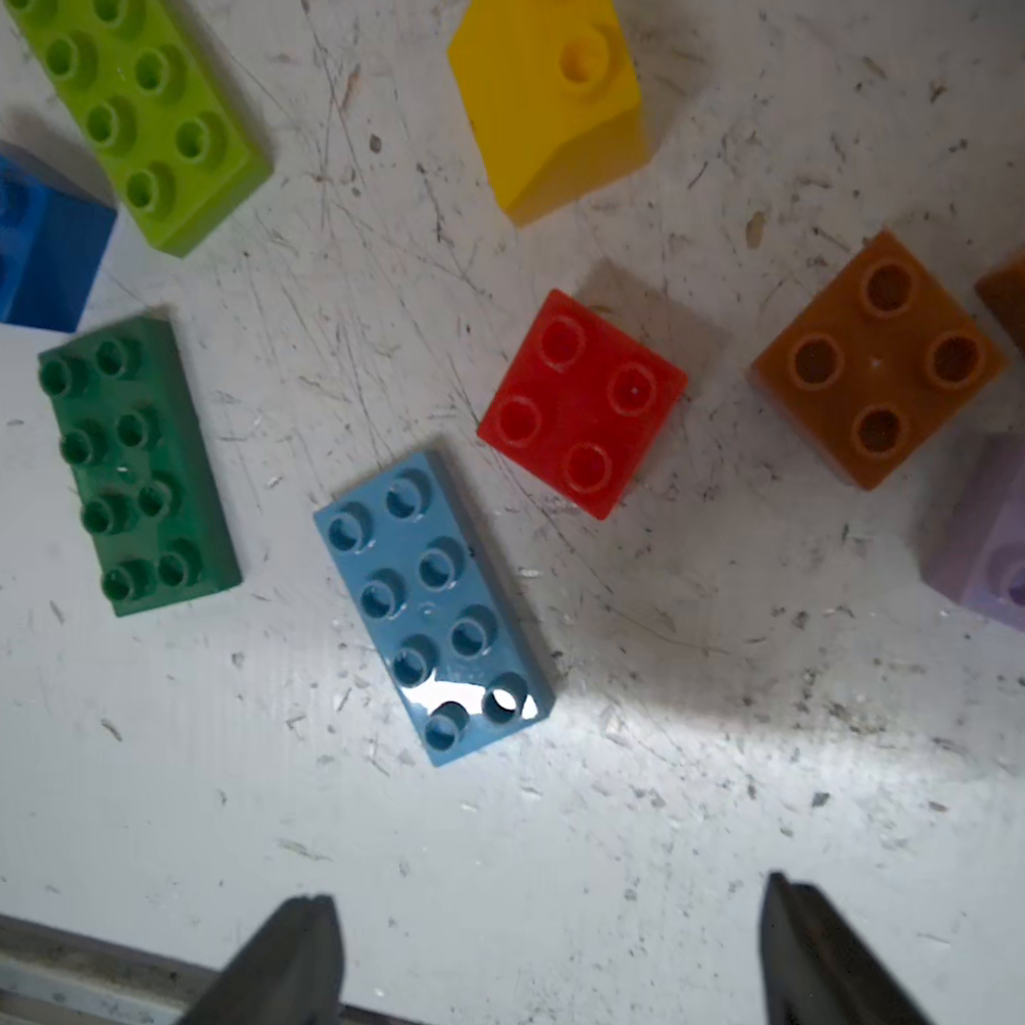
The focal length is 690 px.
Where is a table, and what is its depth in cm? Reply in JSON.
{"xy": [815, 849], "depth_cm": 16.0}
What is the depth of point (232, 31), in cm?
16.2
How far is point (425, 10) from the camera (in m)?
0.153
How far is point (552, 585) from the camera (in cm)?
16.4
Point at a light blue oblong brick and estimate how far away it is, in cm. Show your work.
Location: (429, 606)
Edges: (372, 475), (504, 738)
Span in the image = √((504 − 372)² + (738 − 475)²) = 294 px
Real span ≈ 6.5 cm
Distance from the camera = focal length × real span ÷ span in the image = 690 × 6.5 ÷ 294 = 15.3 cm
